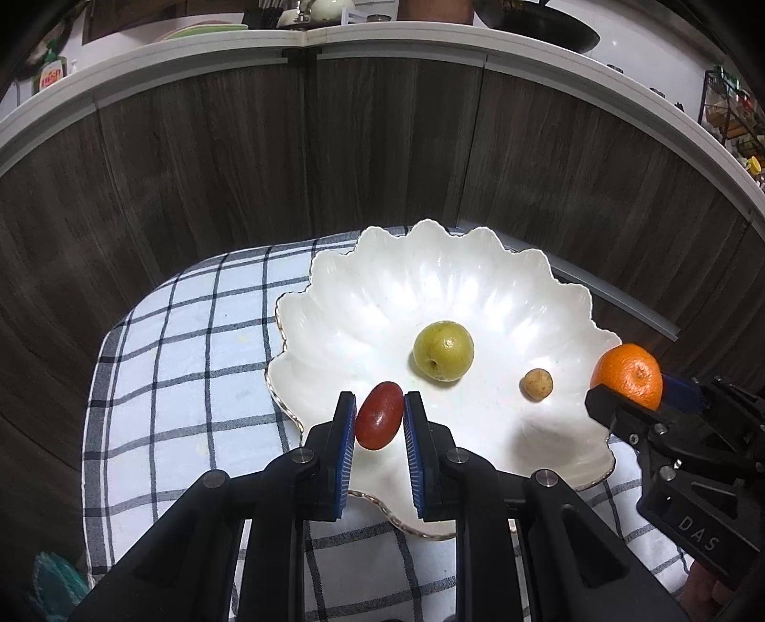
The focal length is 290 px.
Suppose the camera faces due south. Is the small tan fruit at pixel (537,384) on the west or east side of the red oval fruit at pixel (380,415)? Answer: West.
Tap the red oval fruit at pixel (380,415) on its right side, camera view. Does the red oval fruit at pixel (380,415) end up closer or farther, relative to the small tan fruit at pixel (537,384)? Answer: Farther.
